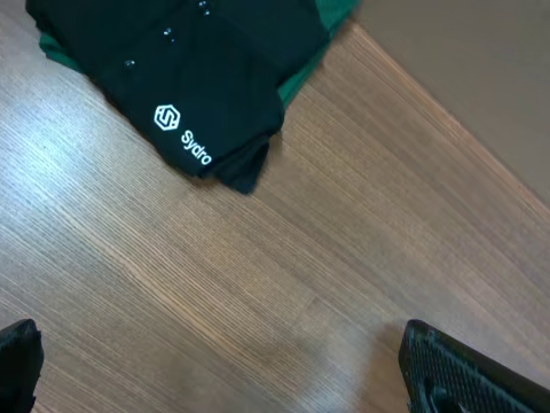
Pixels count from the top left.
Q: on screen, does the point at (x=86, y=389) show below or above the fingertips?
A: In the picture, the point at (x=86, y=389) is below the fingertips.
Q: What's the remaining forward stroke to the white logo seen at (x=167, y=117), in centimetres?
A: It's 25.5 centimetres.
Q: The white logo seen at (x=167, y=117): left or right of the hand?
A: My answer: left.
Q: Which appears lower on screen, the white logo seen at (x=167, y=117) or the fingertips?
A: The fingertips are lower in the photo.
